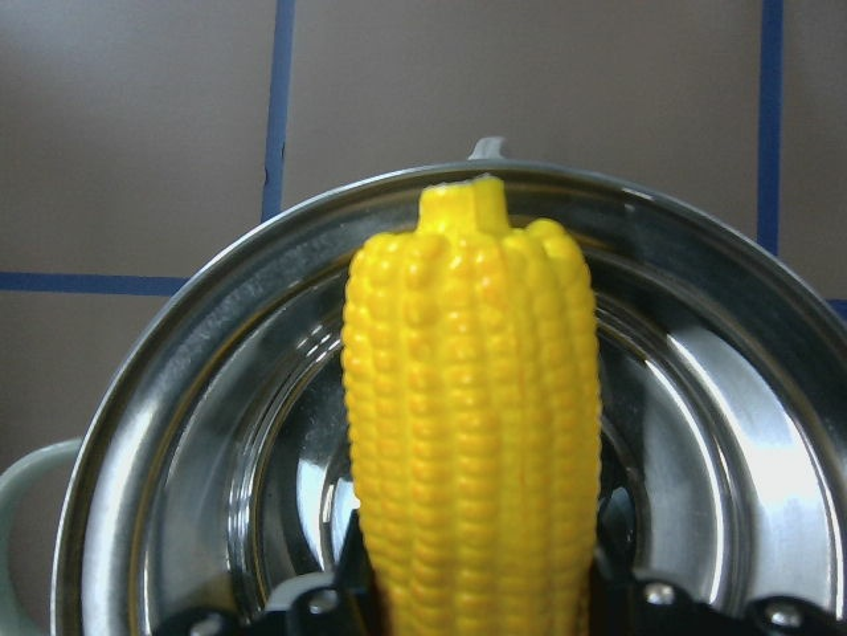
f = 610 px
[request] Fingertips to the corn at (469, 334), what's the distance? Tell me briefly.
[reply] Measured at the fingertips, my distance to the corn at (469, 334) is 2.7 in.
